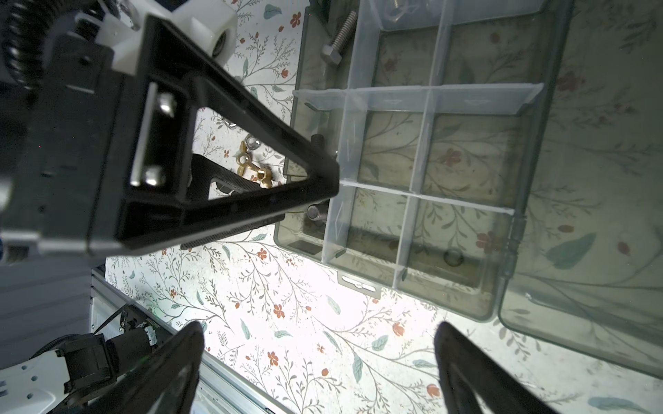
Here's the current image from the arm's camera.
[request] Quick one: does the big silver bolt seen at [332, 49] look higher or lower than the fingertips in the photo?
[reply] higher
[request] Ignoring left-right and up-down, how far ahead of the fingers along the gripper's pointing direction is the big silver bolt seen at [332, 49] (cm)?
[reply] 21.8 centimeters
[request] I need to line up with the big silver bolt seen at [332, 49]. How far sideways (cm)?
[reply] right by 1.6 centimeters
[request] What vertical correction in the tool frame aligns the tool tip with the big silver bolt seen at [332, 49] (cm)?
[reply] up by 11.1 centimeters
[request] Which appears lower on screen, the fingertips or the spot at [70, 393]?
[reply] the spot at [70, 393]
